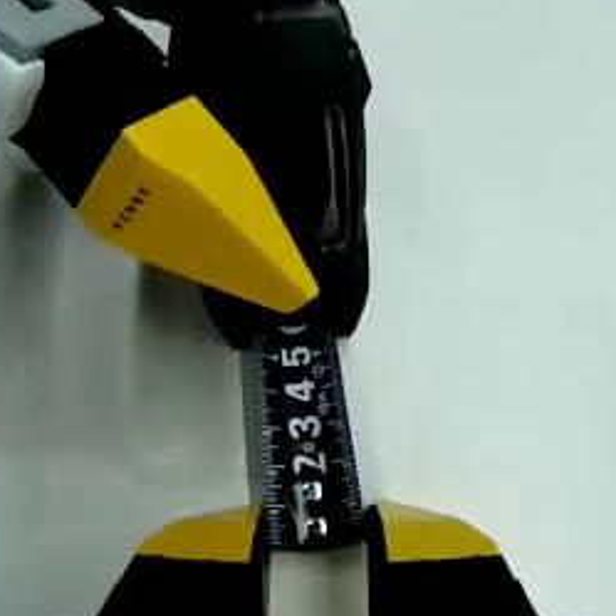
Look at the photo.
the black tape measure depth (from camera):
12.9 cm.
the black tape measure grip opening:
2.5 cm.
